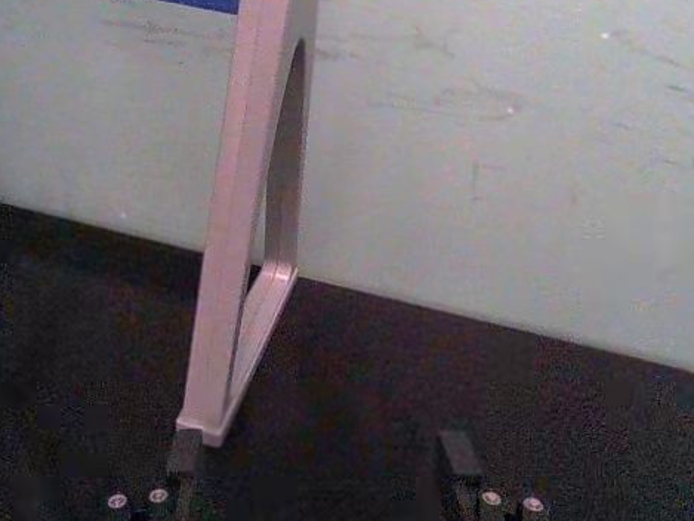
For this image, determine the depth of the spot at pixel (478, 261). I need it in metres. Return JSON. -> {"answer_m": 0.426}
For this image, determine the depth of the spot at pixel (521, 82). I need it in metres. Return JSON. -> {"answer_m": 0.363}
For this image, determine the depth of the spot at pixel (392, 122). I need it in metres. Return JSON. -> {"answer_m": 0.384}
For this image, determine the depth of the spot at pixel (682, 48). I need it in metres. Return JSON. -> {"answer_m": 0.344}
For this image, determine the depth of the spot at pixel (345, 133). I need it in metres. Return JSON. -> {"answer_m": 0.392}
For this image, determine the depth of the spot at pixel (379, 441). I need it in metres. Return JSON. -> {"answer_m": 0.327}
